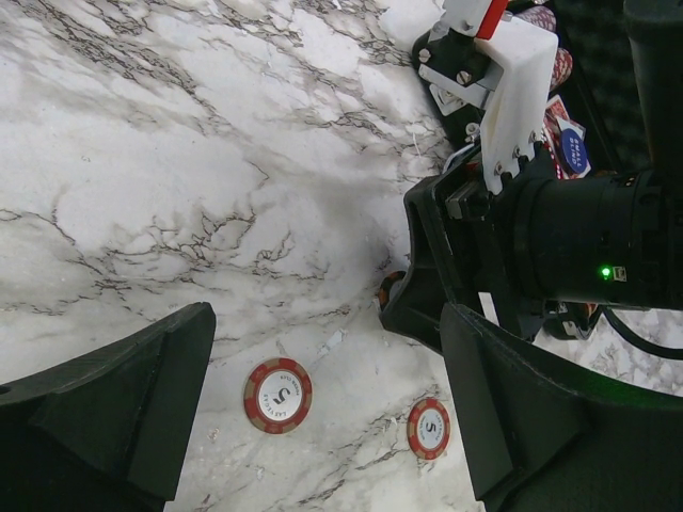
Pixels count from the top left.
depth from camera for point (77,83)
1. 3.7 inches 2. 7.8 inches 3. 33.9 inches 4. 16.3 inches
2.

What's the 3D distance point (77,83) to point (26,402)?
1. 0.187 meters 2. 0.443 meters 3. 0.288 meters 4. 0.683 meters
1.

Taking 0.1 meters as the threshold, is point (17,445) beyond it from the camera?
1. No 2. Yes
1.

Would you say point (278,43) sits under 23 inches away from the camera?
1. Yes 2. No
1.

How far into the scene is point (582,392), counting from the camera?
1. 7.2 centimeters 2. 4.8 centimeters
1.

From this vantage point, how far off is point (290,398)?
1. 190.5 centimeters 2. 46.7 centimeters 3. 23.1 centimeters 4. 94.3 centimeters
3.

